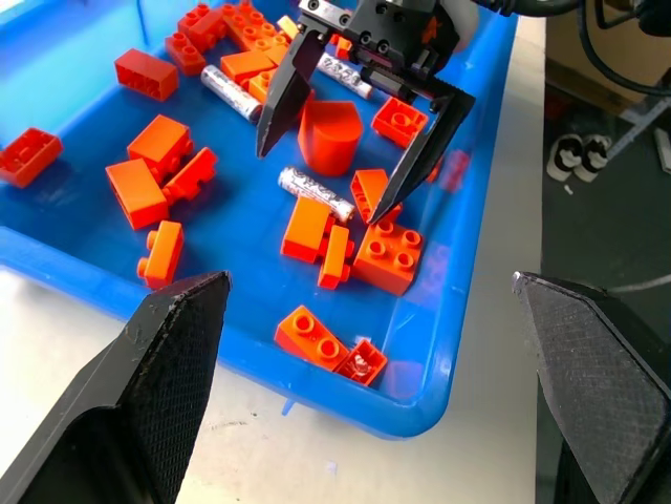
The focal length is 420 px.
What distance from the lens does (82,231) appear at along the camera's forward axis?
0.645ft

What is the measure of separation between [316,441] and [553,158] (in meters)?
1.446

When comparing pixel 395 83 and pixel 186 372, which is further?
pixel 395 83

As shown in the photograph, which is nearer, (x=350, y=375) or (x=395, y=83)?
(x=350, y=375)

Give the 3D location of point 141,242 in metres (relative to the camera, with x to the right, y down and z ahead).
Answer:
(-0.094, -0.006, 0.201)

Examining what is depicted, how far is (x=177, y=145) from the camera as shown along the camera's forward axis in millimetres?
220

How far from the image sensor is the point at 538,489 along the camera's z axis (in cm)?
19.0

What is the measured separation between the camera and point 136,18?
243mm

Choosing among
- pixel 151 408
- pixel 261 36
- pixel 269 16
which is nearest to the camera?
pixel 151 408

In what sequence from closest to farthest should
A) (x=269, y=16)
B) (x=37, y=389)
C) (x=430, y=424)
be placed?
(x=430, y=424) < (x=37, y=389) < (x=269, y=16)

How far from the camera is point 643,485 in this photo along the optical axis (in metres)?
0.059

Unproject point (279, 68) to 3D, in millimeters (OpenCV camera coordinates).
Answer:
(-29, -98, 217)

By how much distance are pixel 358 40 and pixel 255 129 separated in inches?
3.46

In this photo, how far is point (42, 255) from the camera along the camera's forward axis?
0.440 ft

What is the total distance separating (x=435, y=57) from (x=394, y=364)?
0.481ft

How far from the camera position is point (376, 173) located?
239mm

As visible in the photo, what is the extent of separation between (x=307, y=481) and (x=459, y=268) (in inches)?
4.11

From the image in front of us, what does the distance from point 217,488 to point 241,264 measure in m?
0.099

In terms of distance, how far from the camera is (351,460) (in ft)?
0.564

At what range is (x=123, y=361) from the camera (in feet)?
0.204

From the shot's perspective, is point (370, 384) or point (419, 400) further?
point (370, 384)

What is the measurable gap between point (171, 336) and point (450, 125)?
0.573 feet

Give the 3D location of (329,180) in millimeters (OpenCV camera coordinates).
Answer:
(-2, -44, 250)
